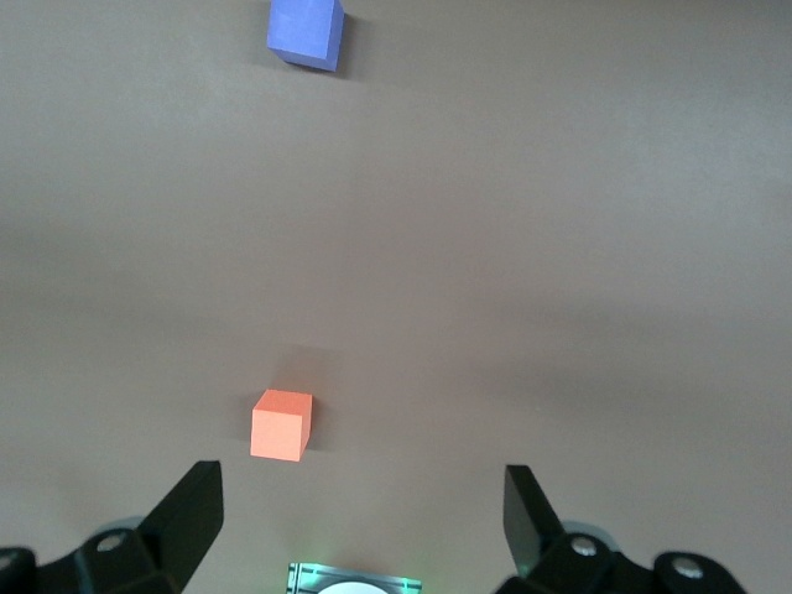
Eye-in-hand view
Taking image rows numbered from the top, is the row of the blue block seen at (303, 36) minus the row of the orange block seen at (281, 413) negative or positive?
negative

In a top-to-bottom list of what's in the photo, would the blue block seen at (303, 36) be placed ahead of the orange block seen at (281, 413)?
yes

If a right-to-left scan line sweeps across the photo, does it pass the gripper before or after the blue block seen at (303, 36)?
before

